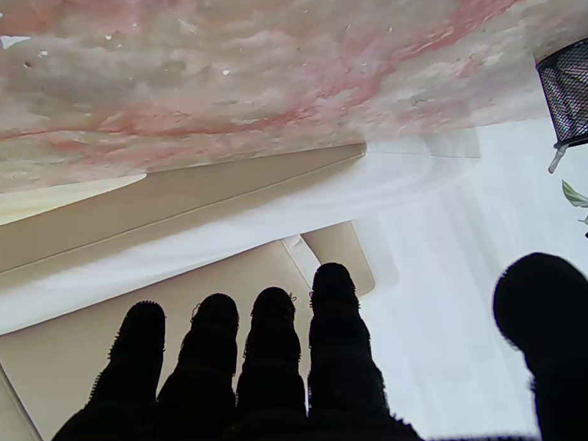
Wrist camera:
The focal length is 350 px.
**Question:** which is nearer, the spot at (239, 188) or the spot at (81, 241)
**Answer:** spot at (81, 241)

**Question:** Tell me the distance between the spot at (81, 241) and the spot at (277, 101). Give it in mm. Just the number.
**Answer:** 315

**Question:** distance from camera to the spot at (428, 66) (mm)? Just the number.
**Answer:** 341

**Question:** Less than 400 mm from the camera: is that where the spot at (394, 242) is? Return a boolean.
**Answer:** false

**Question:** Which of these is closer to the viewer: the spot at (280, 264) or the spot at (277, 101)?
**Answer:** spot at (277, 101)

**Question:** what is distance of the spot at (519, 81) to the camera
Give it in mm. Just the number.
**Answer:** 457

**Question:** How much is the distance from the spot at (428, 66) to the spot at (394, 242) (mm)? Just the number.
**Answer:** 324

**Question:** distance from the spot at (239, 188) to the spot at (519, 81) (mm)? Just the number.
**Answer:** 396

